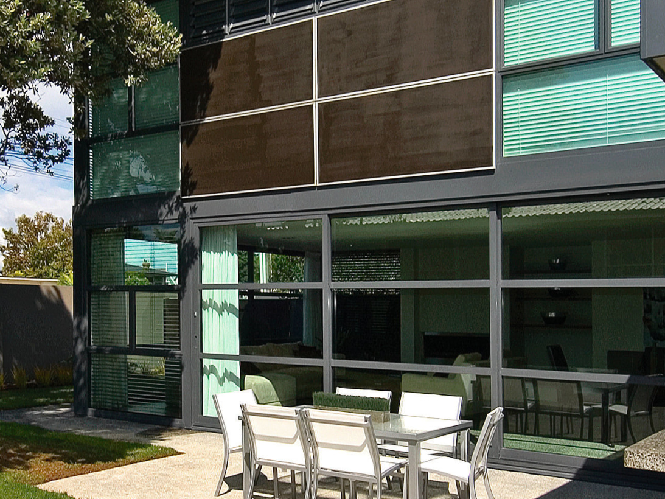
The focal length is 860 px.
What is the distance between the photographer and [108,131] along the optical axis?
1257 centimetres

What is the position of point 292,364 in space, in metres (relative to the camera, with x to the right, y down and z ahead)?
(-0.53, 1.45, 10.85)

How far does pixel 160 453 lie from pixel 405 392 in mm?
2927

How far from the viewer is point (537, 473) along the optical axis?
8.98m

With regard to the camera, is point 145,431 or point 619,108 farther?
point 145,431

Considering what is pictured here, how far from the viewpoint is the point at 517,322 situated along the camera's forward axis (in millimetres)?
9149

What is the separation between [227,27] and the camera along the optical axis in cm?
1144

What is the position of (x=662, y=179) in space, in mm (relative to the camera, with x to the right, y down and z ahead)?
(3022, -645, 8172)

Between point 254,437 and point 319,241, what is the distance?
12.3 ft

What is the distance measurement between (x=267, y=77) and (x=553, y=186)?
4.06 meters

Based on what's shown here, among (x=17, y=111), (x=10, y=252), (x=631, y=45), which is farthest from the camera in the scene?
(x=10, y=252)

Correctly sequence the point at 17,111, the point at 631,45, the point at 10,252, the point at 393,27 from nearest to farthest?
the point at 631,45, the point at 393,27, the point at 17,111, the point at 10,252

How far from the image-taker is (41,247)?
133 ft

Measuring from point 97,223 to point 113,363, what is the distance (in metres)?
2.12

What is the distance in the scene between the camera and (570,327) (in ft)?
29.1

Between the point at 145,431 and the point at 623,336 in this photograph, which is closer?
the point at 623,336

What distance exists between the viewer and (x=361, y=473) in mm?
6763

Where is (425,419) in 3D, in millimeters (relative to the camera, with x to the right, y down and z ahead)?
(814, 1521, 7787)

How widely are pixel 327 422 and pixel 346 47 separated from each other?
5.10 meters

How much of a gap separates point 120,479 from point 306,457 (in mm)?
2482

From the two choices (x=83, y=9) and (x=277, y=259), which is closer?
(x=83, y=9)

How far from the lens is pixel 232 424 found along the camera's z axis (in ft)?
26.5

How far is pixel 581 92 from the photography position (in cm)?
873
